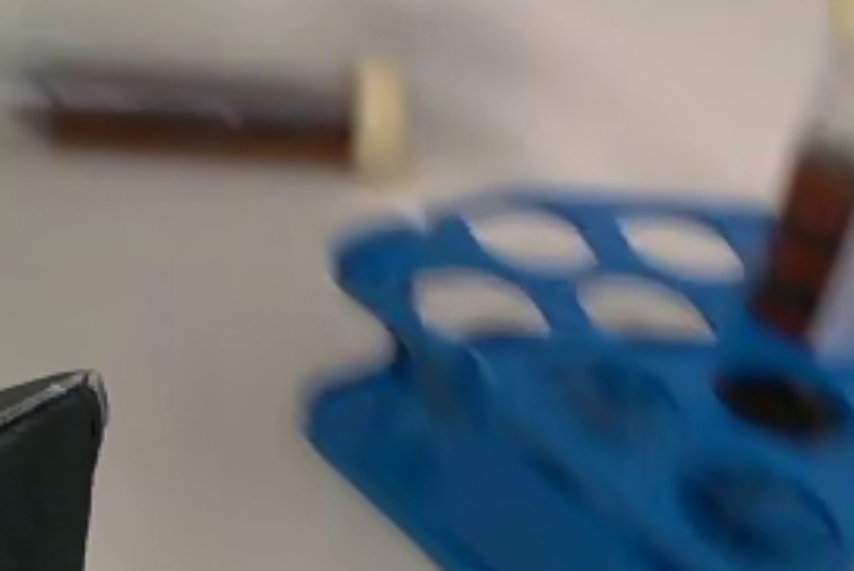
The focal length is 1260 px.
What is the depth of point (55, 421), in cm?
9.1
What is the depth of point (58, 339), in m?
0.28
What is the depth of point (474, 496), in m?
0.24
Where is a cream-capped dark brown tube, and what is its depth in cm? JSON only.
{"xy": [155, 111], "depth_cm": 34.3}
